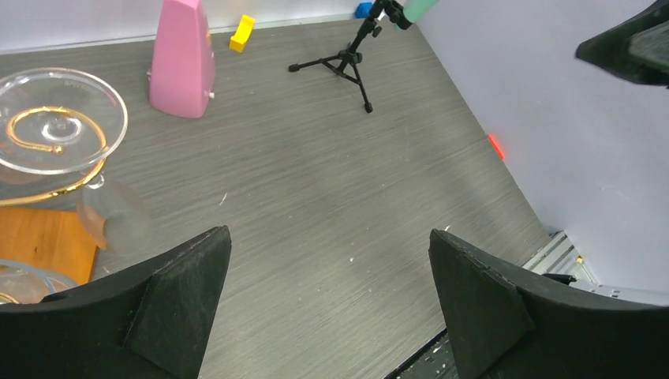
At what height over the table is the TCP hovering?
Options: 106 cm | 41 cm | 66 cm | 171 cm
41 cm
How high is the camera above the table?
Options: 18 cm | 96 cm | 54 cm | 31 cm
54 cm
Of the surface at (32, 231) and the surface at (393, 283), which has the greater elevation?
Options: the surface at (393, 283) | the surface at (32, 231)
the surface at (32, 231)
